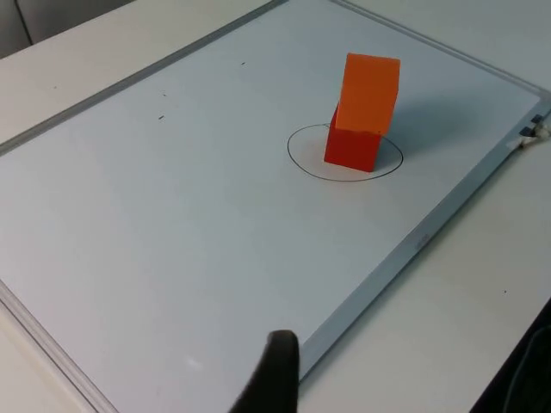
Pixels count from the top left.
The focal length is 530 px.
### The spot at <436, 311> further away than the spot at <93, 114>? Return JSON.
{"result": false}

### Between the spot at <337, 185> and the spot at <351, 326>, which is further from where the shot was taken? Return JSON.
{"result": "spot at <337, 185>"}

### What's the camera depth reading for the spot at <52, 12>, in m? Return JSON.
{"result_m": 0.752}

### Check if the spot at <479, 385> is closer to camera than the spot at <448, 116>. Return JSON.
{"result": true}

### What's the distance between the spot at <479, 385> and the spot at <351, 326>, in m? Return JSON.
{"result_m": 0.103}

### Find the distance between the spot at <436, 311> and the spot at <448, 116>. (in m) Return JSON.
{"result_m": 0.255}

